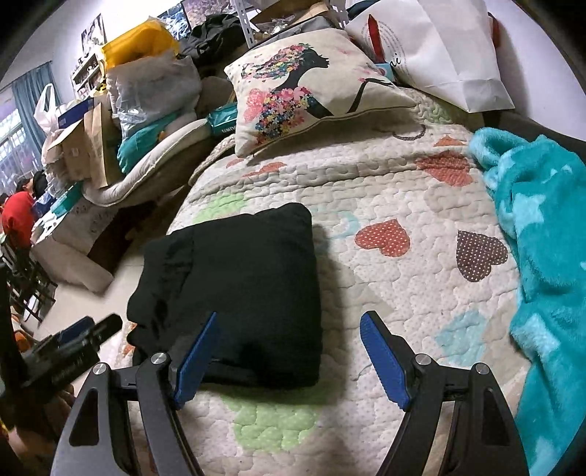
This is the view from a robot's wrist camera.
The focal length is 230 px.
What distance is point (251, 328) from the camera at? Use m.
Answer:
approximately 0.143 m
What distance is point (201, 137) from the camera at? Use m.
Answer:
approximately 0.539 m
What distance is point (338, 315) from the camera at? Use m.
Answer:
approximately 0.199 m
What distance is point (303, 390) from the camera at? Use m.
Answer:
approximately 0.158 m
What distance is point (259, 424) from the camera at? Use m.
Answer:
approximately 0.143 m
What distance is point (450, 287) from the camera at? Use m.
Answer:
approximately 0.181 m
